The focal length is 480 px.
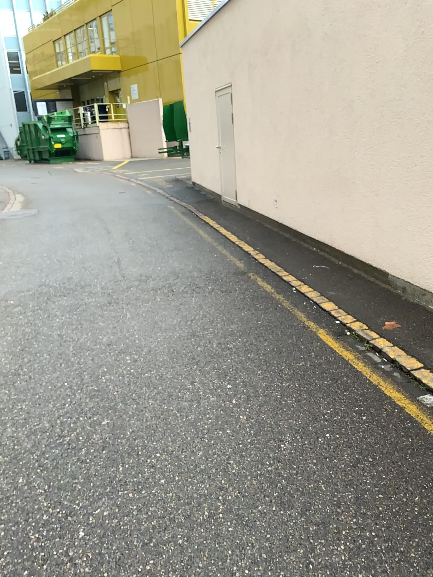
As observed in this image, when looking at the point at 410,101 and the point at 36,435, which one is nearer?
the point at 36,435

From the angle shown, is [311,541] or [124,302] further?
[124,302]

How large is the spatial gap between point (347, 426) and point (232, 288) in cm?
234

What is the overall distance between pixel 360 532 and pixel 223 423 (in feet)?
3.09

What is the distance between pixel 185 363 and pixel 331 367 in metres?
1.00

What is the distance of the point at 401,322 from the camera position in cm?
379

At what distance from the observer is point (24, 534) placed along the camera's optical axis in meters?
2.00

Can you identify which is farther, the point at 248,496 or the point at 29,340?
the point at 29,340

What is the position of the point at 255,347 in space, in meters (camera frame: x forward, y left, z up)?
(3.60, -0.29, -0.48)

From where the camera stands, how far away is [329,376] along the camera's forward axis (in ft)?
10.3

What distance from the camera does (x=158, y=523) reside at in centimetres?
201

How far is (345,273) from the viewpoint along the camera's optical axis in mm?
4988

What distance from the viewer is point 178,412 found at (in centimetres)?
280

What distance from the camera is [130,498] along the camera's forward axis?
7.05 ft

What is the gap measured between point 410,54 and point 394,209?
1.24 meters

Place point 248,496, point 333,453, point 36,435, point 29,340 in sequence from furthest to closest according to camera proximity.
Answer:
point 29,340 → point 36,435 → point 333,453 → point 248,496

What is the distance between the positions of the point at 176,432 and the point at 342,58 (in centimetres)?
401

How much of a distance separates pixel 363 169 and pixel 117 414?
329 cm

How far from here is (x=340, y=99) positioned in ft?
16.1

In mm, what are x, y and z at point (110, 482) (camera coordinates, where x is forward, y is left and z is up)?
(2252, 490, -935)

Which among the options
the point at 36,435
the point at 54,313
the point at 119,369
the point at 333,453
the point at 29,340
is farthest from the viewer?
the point at 54,313

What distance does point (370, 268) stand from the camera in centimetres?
489

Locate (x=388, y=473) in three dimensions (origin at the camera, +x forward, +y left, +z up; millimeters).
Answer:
(2270, -811, -900)
